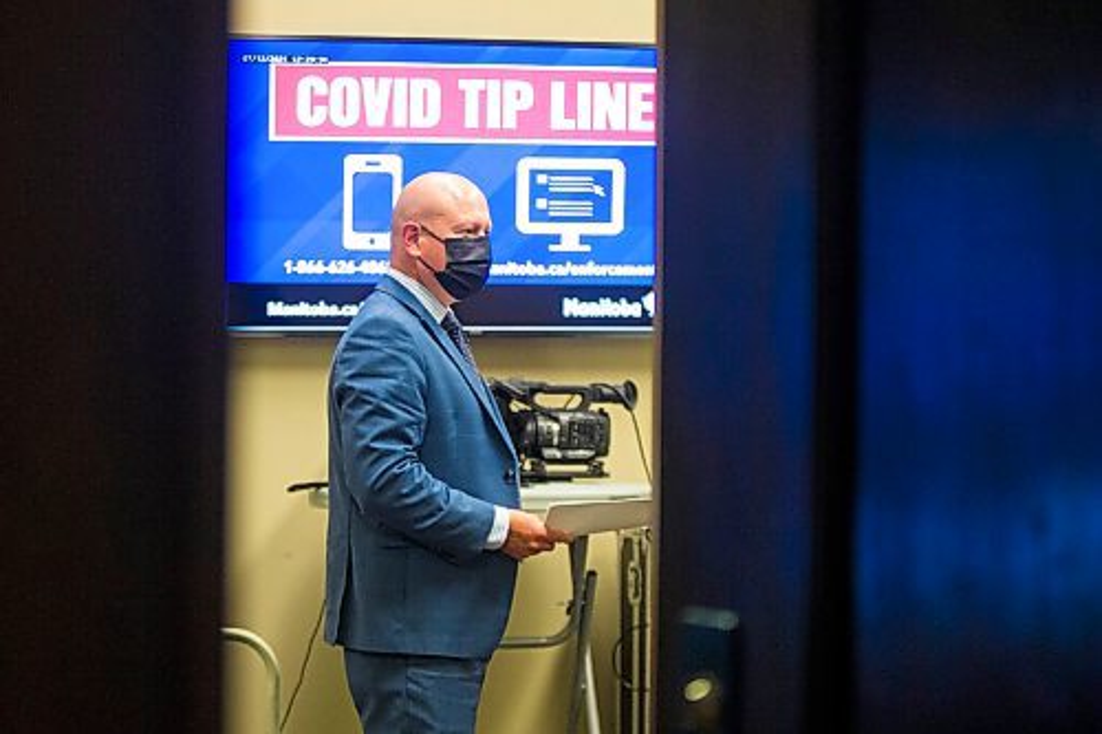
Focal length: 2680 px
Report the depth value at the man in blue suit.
About 4.73 m from the camera.
